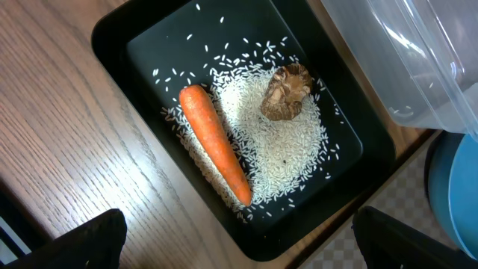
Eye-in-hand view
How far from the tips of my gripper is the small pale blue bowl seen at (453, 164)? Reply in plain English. Roughly 10.6 inches.
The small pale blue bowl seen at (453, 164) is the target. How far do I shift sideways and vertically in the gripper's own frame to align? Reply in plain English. Go 8.7 inches right and 2.6 inches down.
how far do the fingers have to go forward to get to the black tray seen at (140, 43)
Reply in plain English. 7.5 inches forward.
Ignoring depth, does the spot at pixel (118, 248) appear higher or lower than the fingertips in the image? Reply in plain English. The spot at pixel (118, 248) is lower in the image.
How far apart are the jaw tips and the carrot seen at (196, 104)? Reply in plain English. It's 5.9 inches.
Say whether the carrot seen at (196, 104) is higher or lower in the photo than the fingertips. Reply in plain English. In the photo, the carrot seen at (196, 104) appears higher than the fingertips.
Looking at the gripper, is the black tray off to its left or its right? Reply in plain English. Pretty sure it's left.
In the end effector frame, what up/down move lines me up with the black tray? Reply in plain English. 1.9 inches up.
